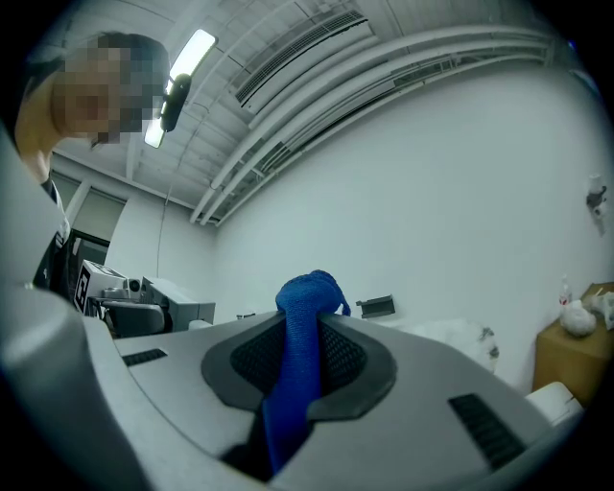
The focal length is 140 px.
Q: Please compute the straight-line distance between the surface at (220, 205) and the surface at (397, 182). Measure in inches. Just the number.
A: 100.8
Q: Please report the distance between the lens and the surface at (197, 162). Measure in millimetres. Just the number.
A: 1539
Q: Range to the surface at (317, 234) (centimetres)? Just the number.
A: 105.1
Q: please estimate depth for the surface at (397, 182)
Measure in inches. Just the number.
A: 30.4
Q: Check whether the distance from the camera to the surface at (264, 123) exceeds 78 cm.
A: yes
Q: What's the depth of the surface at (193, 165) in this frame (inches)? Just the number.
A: 61.2
